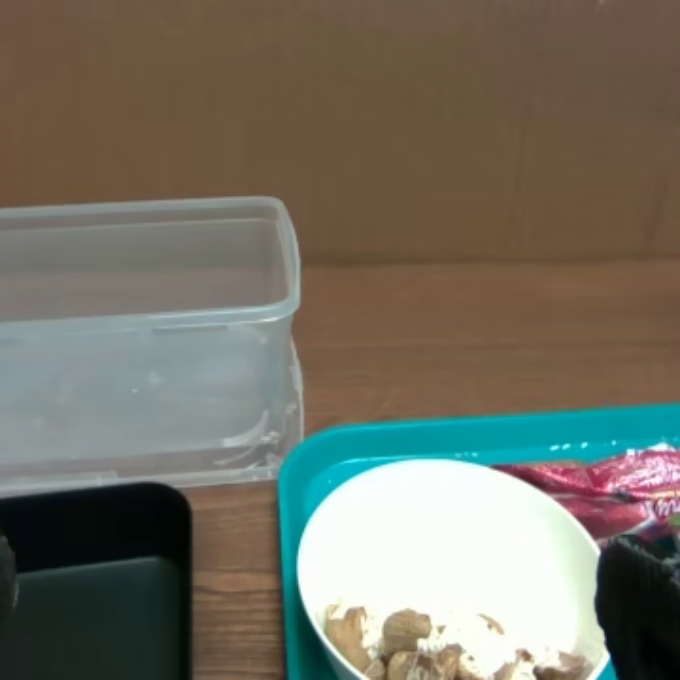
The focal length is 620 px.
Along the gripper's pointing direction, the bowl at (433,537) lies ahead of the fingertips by 5.6 inches.
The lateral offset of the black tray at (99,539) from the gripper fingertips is 3.9 inches to the left.
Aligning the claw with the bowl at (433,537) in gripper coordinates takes 2.3 inches to the right and 5.2 inches down.
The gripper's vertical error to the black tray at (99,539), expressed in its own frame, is 5.6 inches down.
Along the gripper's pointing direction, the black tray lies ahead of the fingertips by 5.9 inches.
